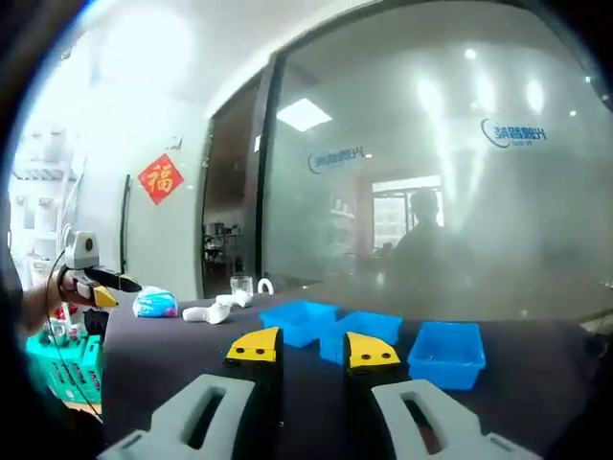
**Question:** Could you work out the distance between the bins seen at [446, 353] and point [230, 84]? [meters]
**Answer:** Roughly 2.187 meters.

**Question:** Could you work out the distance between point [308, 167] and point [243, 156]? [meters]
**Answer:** Roughly 0.786 meters.

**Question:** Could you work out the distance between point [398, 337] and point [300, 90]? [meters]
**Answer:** Roughly 1.097 meters.

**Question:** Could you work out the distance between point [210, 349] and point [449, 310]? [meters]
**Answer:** Roughly 0.601 meters.

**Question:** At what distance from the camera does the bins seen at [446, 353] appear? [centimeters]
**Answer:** Roughly 28.6 centimeters.

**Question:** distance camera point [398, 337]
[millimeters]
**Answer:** Roughly 396 millimeters.

